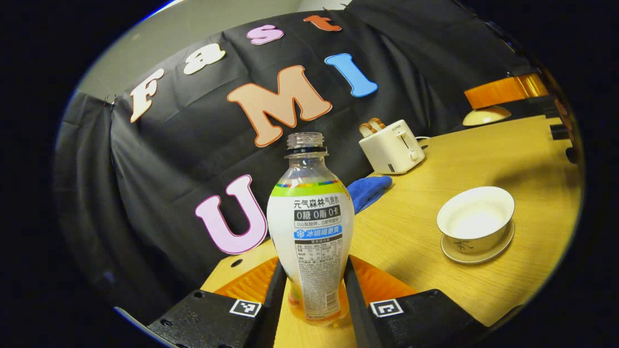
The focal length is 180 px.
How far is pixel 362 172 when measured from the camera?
2.296ft

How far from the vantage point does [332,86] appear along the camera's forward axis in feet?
2.317

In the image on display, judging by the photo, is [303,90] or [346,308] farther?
[303,90]

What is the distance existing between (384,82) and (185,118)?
94.0cm

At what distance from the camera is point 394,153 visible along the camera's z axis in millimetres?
473

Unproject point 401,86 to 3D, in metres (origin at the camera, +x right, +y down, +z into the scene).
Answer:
(0.478, -0.534, 0.745)

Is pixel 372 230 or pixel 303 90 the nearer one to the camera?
pixel 372 230

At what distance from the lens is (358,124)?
71.6cm

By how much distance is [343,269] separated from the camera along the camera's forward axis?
10.7 centimetres

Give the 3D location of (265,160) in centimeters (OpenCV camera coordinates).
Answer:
(-16.5, -5.9, 64.6)

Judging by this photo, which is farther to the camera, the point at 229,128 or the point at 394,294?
the point at 229,128

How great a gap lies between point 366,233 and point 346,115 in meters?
0.574

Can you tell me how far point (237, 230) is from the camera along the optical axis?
614mm

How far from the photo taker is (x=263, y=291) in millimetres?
78

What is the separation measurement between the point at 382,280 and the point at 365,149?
58.6cm

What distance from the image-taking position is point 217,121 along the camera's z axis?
61.8cm

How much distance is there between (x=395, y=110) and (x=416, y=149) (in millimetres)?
377
